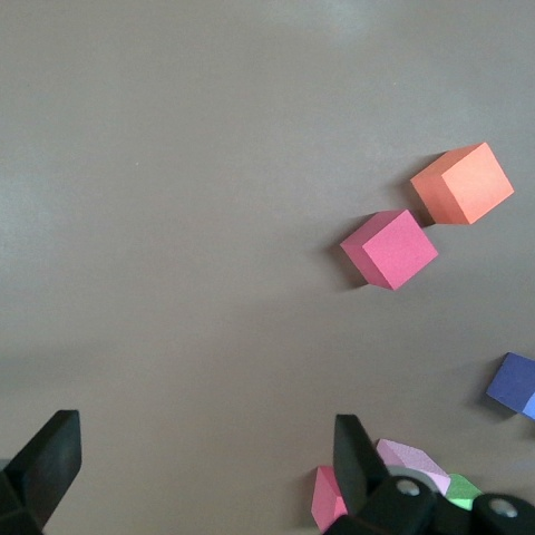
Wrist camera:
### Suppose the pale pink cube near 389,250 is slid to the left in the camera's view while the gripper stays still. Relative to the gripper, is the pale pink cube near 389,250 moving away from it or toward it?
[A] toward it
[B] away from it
[A] toward it

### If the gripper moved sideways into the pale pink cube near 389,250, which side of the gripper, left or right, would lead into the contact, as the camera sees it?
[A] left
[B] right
[B] right

